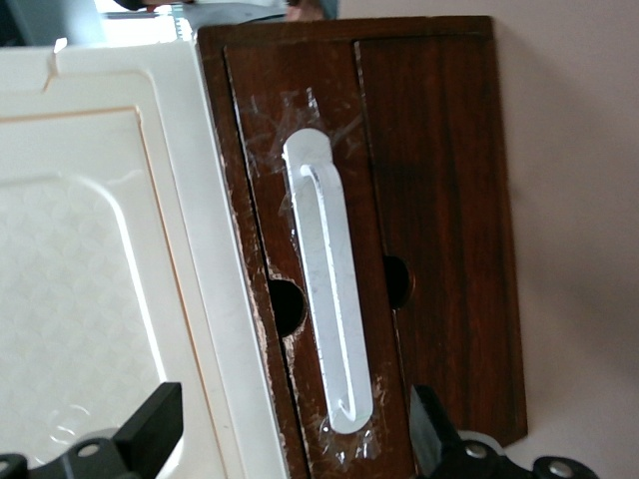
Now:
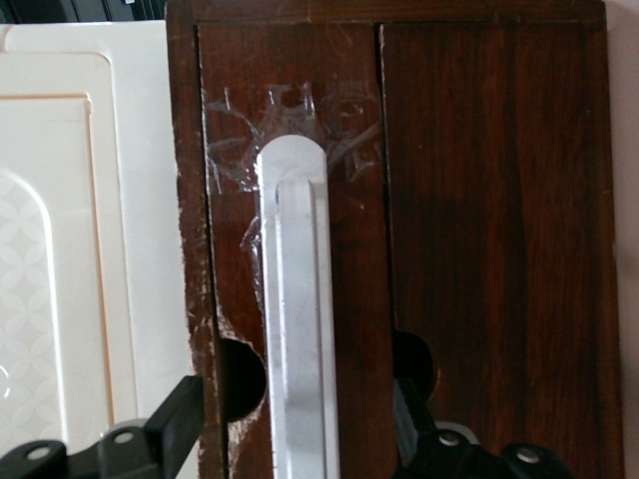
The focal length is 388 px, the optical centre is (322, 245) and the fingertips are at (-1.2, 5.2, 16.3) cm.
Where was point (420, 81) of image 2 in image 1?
[385, 82]
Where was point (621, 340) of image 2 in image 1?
[515, 242]
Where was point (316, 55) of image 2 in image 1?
[313, 67]
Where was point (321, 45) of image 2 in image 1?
[316, 59]
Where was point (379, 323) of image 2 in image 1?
[374, 253]
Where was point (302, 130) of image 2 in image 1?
[310, 124]
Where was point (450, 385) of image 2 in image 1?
[422, 286]
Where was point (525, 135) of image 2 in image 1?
[453, 115]
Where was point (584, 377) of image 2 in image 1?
[496, 268]
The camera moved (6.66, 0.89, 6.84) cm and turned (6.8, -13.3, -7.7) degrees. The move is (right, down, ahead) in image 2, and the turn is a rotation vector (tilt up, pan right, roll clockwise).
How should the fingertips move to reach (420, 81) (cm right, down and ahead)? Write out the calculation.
Match in image 1: (385, 82)
Lens distortion: small
Without the rotation = (385, 82) rotated by (-6.8, 13.3, 7.7) degrees = (497, 140)
Parallax in x = 497 − 420 = 77 px
Pixels from centre = 497 − 322 = 175 px
Depth = (focal length × move right − pixels from centre × move ahead) / parallax = (388 × 6.66 − 175 × 6.84) / 77 = (2584.08 − 1197) / 77 = 1387.08 / 77 = 18.0 cm
Right of the camera = (x − centre x) × depth / focal length = (420 − 322) × 18.0 / 388 = 4.5 cm
Down from the camera = (y − centre y) × depth / focal length = (81 − 245) × 18.0 / 388 = -7.6 cm
From the fingertips = (right, down, depth) − fingertips = (4.5, -7.6, 18.0) − (-1.2, 5.2, 16.3) = (5.7, -12.8, 1.7) cm
Between the fingers? no
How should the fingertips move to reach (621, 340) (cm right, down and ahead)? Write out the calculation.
Match in image 1: (515, 242)
Lens distortion: small, but the point shifts too little to triangulate reliably
Depth ≈ 19.3 cm
Right of the camera = (x − centre x) × depth / focal length = (621 − 322) × 19.3 / 388 = 14.9 cm
Down from the camera = (y − centre y) × depth / focal length = (340 − 245) × 19.3 / 388 = 4.7 cm
From the fingertips = (right, down, depth) − fingertips = (14.9, 4.7, 19.3) − (-1.2, 5.2, 16.3) = (16.1, -0.5, 3.0) cm
Between the fingers? no
